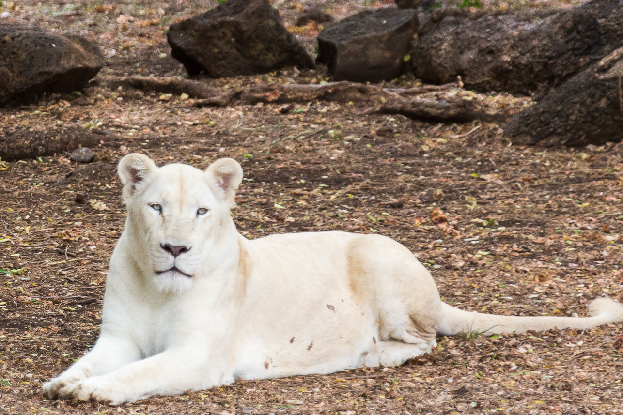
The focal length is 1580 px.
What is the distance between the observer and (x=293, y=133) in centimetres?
1759

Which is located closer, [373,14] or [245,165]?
[245,165]

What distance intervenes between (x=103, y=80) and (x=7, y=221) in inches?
320

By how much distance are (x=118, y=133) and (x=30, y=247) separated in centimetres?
543

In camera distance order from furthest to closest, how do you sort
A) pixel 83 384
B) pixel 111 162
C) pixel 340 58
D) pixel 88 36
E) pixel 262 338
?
pixel 88 36
pixel 340 58
pixel 111 162
pixel 262 338
pixel 83 384

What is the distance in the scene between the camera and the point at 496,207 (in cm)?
1438

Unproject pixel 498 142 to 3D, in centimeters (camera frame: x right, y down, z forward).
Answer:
(205, -71, 1731)

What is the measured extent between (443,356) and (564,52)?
11083 millimetres

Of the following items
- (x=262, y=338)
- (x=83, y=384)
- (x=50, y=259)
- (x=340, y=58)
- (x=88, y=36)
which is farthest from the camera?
(x=88, y=36)

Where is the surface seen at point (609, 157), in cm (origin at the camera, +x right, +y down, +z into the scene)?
(309, -52, 1633)

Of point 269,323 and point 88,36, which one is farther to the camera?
point 88,36

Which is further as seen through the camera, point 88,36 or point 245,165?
point 88,36

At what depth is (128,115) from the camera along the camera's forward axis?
18.7 metres

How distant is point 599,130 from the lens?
54.9 feet

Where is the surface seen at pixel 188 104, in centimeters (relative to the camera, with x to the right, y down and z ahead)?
(-154, -129, 1972)

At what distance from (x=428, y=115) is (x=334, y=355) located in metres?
9.71

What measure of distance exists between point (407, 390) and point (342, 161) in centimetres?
815

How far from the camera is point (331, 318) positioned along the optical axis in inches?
354

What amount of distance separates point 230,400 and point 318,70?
1519 cm

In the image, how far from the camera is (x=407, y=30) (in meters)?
21.9

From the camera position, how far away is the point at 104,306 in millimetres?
8120

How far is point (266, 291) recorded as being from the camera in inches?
340

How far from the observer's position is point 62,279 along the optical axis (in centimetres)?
1108
